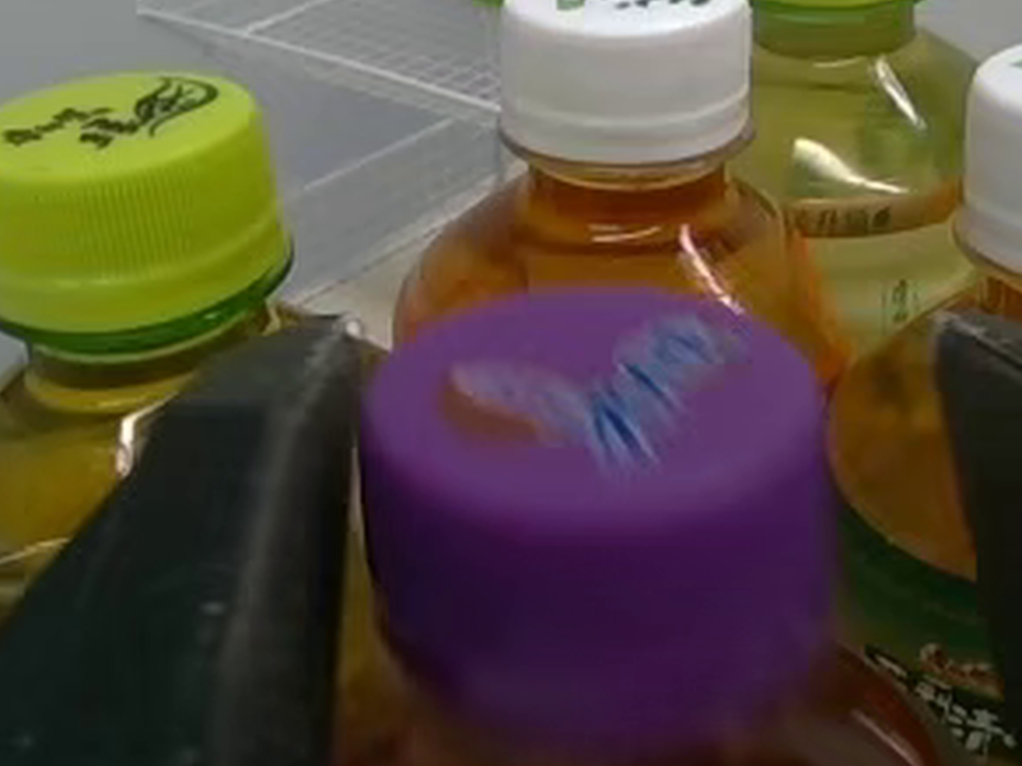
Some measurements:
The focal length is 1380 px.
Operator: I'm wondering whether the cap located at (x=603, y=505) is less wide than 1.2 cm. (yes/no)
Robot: No
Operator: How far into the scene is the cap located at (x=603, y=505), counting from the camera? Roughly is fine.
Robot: About 7 cm
